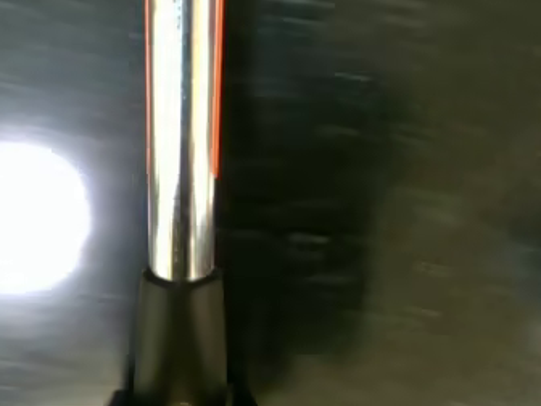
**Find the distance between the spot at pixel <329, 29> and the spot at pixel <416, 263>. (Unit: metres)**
0.041 m

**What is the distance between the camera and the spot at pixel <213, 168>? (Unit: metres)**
0.076 m

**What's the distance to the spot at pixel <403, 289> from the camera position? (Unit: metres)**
0.096 m

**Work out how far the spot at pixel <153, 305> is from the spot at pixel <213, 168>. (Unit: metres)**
0.022 m

